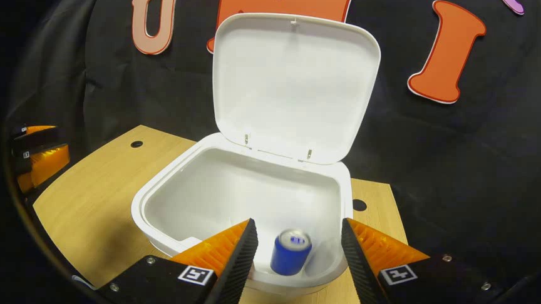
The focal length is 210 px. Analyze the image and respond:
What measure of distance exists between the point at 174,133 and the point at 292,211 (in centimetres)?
66.4

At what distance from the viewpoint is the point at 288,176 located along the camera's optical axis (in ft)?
0.935

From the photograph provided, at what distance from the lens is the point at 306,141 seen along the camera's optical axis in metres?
0.252

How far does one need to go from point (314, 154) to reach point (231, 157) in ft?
0.393

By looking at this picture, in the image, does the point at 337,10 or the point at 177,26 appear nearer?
the point at 337,10

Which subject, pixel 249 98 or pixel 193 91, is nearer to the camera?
pixel 249 98

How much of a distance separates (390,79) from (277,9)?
304 millimetres

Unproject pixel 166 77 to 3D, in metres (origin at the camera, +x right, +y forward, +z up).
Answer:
(-0.358, 0.565, 0.268)

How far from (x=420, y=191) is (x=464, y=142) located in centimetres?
25.3

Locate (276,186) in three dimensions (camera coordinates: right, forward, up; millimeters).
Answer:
(8, 309, -62)

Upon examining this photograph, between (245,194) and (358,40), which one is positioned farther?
(245,194)

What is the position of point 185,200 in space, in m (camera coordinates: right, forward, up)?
(-0.115, 0.246, -0.075)

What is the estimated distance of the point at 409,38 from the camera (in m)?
0.270

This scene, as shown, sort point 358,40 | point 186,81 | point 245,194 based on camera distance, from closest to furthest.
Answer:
point 358,40 → point 245,194 → point 186,81

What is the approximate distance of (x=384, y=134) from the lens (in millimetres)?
468

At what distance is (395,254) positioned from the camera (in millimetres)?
84

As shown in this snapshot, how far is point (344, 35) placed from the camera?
0.155 metres

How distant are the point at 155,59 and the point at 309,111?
606 mm

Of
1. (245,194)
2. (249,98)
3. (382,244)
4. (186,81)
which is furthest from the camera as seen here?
(186,81)

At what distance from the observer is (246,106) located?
251 mm

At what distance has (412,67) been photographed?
31.4 cm

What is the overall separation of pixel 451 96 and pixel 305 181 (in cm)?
42.3

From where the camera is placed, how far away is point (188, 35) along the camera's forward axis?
16.71 inches
